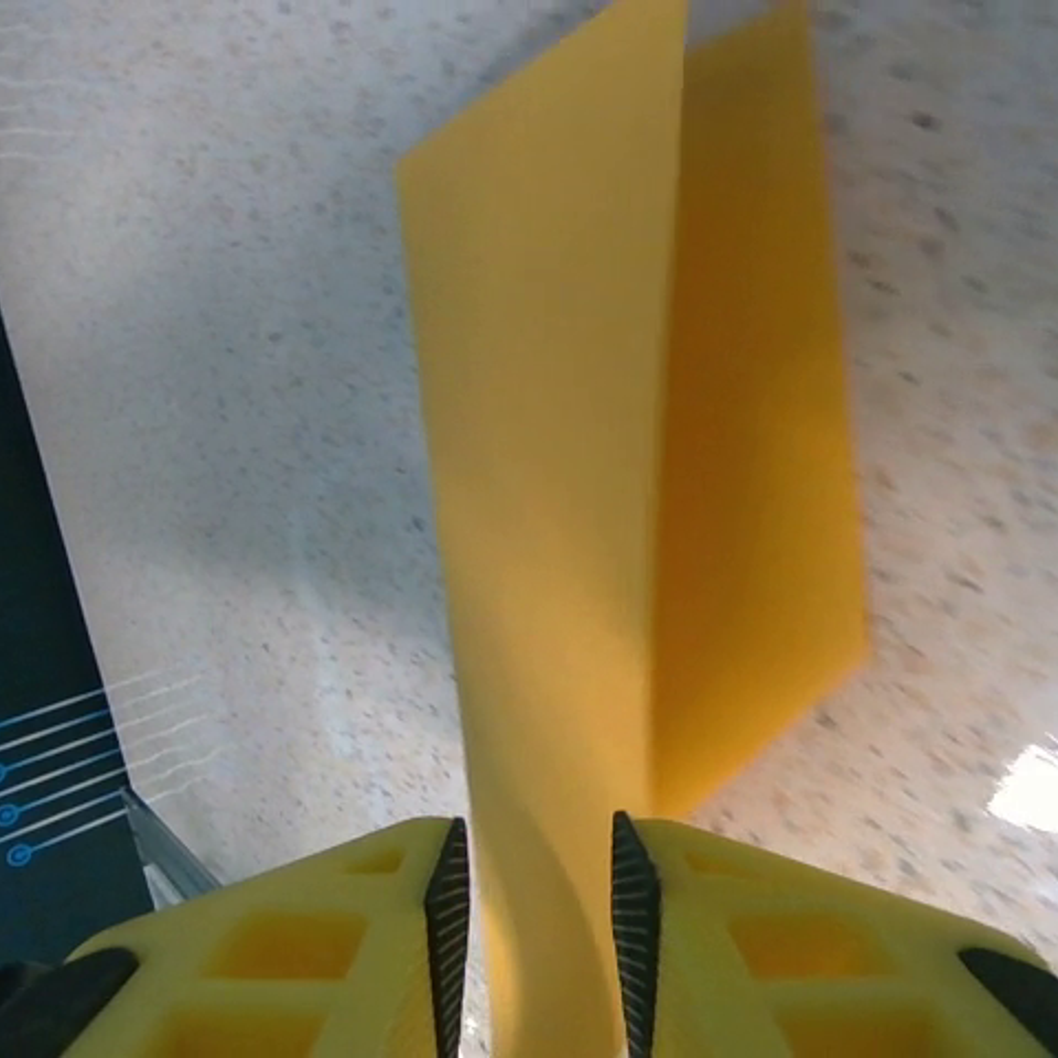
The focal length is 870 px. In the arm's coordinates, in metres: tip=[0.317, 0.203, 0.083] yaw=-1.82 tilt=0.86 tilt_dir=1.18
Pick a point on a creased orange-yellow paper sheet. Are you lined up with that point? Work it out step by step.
Creased orange-yellow paper sheet: at (616, 221)
Where the gripper would land, going straight down: (895, 642)
Offset right in the image ≈ -0.055 m
Offset up in the image ≈ 0.065 m
Image right, in the arm's axes = (cos(yaw), sin(yaw)) = (cos(-1.82), sin(-1.82)) = (-0.247, -0.969)
Image up, in the arm's axes = (-sin(yaw), cos(yaw)) = (0.969, -0.247)
Move = offset right × image right + offset up × image up = -0.055 × (-0.247, -0.969) + 0.065 × (0.969, -0.247) = (0.077, 0.037) m
Goal = tip + move = (0.317, 0.203) + (0.077, 0.037) = (0.394, 0.240) m
Length of the move = √(0.077² + 0.037²) = 0.085 m
Lined up (within 0.02 m)? 0.085 ≥ 0.02, so no
